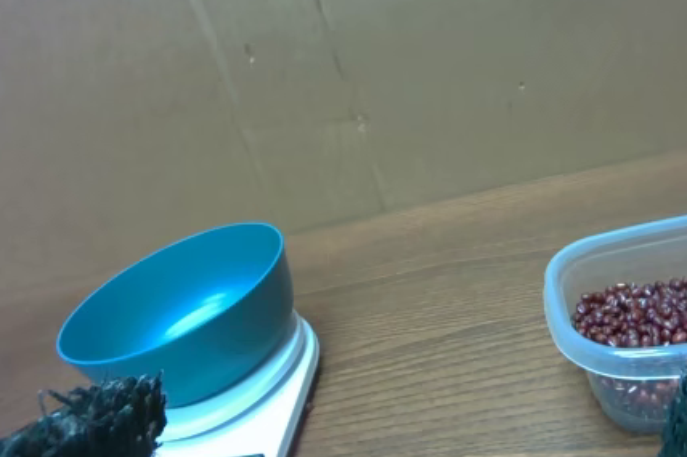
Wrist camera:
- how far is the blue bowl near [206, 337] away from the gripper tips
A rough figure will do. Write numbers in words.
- Twenty-seven centimetres
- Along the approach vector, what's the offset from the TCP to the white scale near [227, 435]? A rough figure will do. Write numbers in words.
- Eighteen centimetres
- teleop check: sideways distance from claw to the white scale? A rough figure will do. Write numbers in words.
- Left by thirteen centimetres
